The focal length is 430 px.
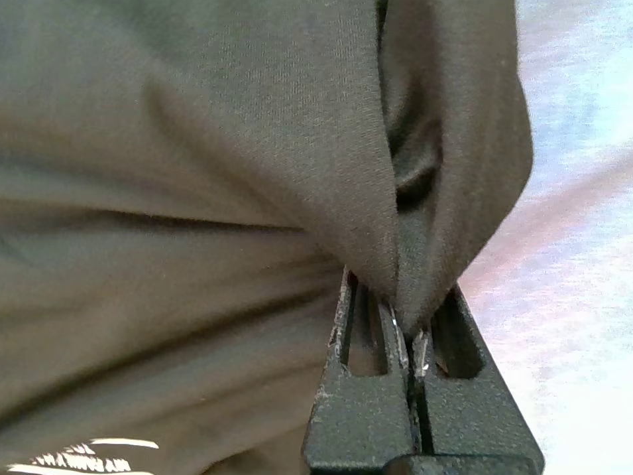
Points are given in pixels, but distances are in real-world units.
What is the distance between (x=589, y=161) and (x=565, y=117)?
0.019m

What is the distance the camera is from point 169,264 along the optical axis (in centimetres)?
17.4

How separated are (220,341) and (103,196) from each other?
7.3 cm

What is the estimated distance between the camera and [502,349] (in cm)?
17.7

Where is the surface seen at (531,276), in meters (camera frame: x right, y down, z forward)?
(0.088, 0.016, 0.168)

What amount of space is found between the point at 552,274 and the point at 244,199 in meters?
0.125

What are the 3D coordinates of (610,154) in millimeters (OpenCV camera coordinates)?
(109, -31, 148)

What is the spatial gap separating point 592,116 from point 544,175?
0.026 metres

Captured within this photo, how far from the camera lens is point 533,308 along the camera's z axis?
0.170 metres

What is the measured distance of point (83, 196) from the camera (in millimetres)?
169

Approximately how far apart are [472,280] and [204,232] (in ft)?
0.372

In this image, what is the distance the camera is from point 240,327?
18.5 centimetres

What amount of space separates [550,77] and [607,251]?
7.1 cm

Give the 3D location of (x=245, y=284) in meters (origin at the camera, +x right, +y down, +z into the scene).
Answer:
(-0.028, 0.019, 0.176)

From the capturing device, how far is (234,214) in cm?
16.5

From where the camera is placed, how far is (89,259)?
6.86 inches

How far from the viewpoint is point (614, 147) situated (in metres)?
0.147

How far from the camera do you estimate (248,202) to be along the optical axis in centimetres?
16.0
